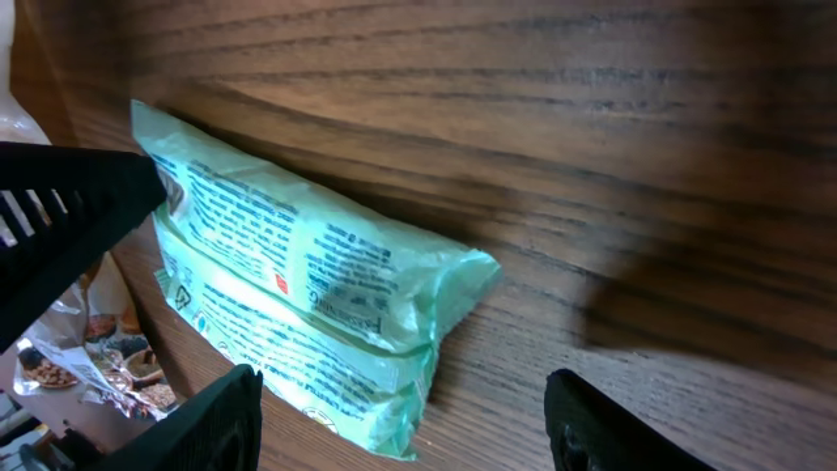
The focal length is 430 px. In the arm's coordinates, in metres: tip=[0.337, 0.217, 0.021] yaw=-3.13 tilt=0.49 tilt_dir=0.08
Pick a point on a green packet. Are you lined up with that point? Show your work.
Green packet: at (327, 292)
Where the gripper would land: (433, 361)
Offset right in the picture ≈ -0.029 m
Offset up in the picture ≈ 0.012 m
Picture right, in the arm's axes = (cos(yaw), sin(yaw)) = (cos(-3.13), sin(-3.13)) = (-1.000, -0.012)
Picture up, in the arm's axes = (-sin(yaw), cos(yaw)) = (0.012, -1.000)
Move = offset right * picture right + offset up * picture up = -0.029 * (-1.000, -0.012) + 0.012 * (0.012, -1.000) = (0.029, -0.012) m
New position = tip + move = (0.337, 0.217) + (0.029, -0.012) = (0.366, 0.205) m
Distance to move = sqrt(0.029^2 + (-0.012)^2) = 0.031 m
Lined up (within 0.02 m)? 0.031 >= 0.02, so no
